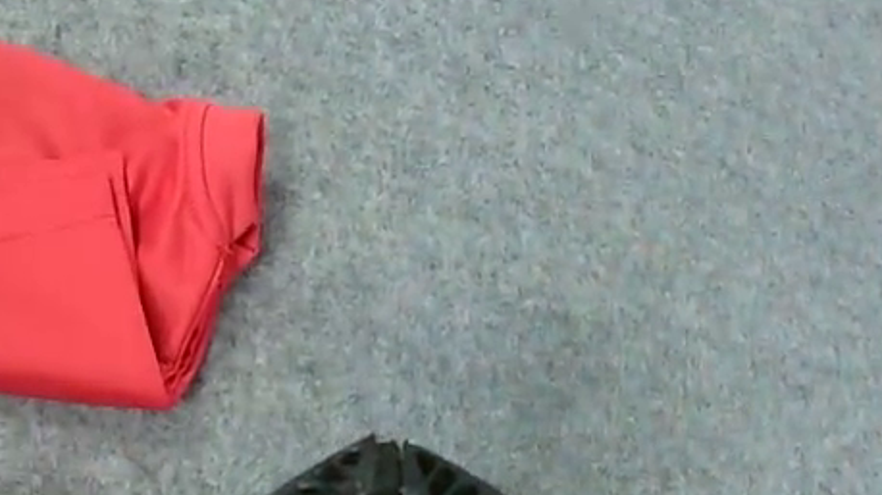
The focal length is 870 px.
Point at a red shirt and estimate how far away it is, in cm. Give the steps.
Location: (25, 257)
Endpoints: (19, 393), (64, 65)
Apparent size = √((64 - 19)² + (393 - 65)²) = 331 px
Actual size ≈ 12.3 cm
Depth = focal length · actual size / apparent size = 870 · 12.3 / 331 = 32.3 cm
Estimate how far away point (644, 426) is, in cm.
42.7
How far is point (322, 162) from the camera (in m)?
0.382
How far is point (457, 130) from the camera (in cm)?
42.0
